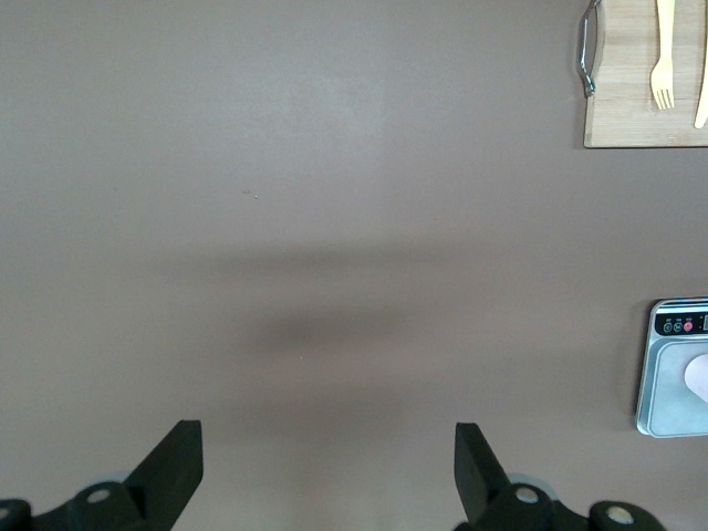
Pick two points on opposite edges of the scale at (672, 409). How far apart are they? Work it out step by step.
True size: about 19.5 cm
Opposite edges: (672, 300), (672, 436)
Size in the image = 436 - 300 = 136 px
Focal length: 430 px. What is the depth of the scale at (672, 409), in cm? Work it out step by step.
Distance = focal length * true size / size in the image = 430 * 19.5 / 136 = 61.7 cm
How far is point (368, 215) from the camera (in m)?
0.534
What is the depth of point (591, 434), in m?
0.627
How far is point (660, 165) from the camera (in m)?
0.546
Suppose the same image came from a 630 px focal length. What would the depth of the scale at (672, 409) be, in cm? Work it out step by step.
Distance = focal length * true size / size in the image = 630 * 19.5 / 136 = 90.3 cm
